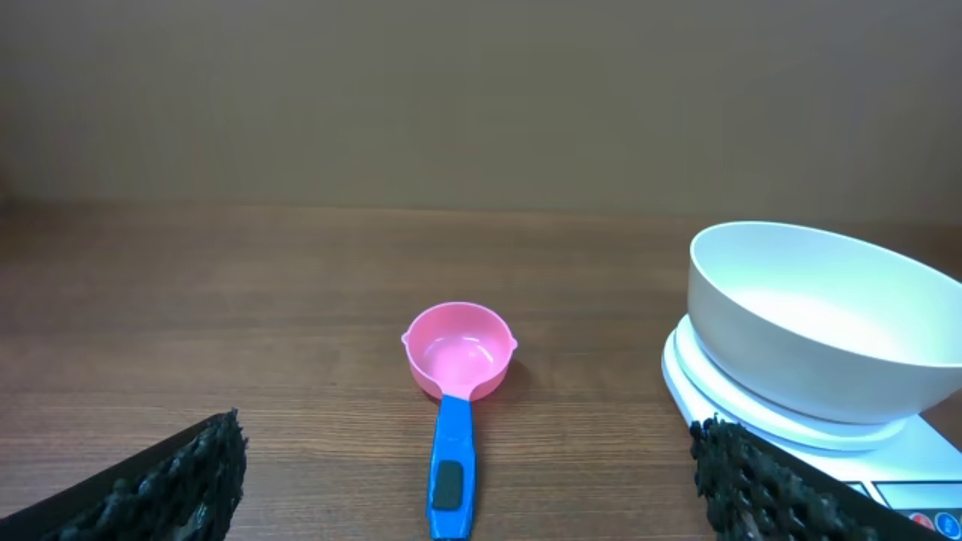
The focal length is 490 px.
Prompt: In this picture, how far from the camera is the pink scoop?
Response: 369 millimeters.

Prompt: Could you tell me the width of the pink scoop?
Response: 76 millimeters.

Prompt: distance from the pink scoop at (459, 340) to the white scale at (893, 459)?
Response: 278 millimeters.

